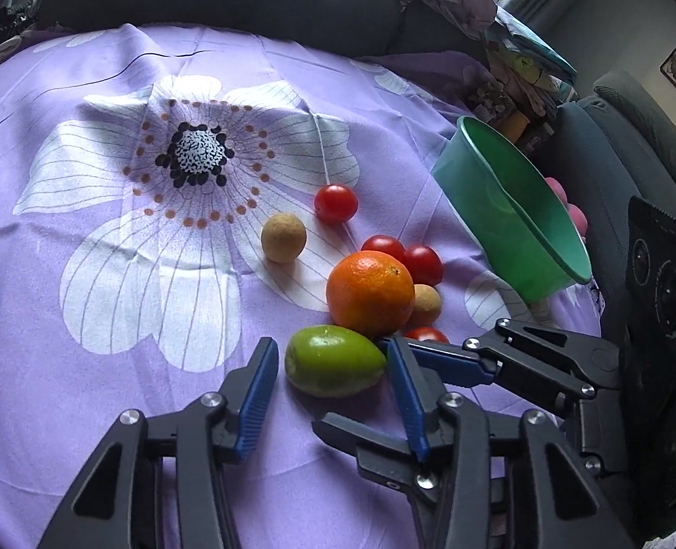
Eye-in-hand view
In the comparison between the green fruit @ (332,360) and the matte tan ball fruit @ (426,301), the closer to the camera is the green fruit.
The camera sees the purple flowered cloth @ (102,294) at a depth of 0.090 metres.
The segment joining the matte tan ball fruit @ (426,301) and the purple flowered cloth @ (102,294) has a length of 0.168 metres.
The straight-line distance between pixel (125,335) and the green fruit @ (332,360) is 0.086 metres.
